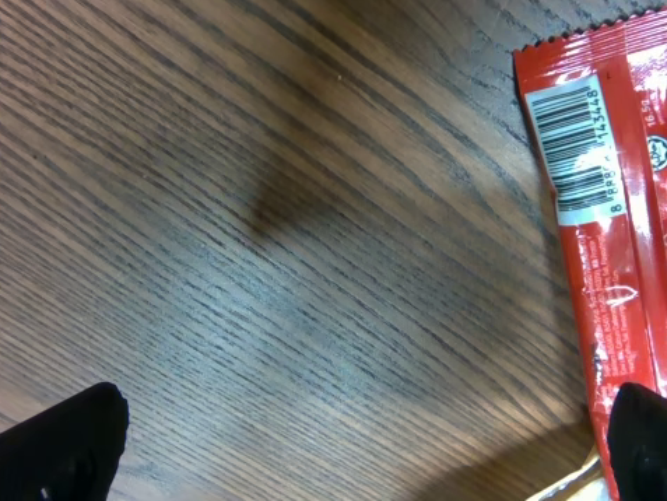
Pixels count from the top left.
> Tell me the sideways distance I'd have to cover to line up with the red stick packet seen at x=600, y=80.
5.5 cm to the right
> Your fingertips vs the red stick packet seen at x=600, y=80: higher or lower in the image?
lower
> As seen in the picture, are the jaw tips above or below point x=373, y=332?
below
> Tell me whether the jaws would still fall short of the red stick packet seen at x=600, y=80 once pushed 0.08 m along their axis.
no
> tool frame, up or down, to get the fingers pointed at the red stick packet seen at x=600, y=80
up
